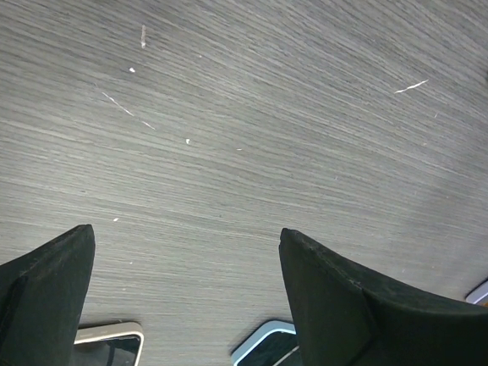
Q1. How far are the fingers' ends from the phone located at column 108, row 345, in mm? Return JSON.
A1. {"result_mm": 210}

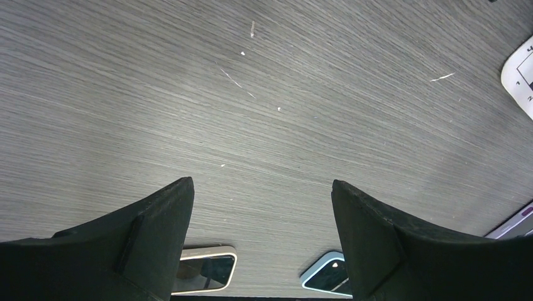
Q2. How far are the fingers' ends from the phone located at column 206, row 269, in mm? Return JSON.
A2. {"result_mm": 213}

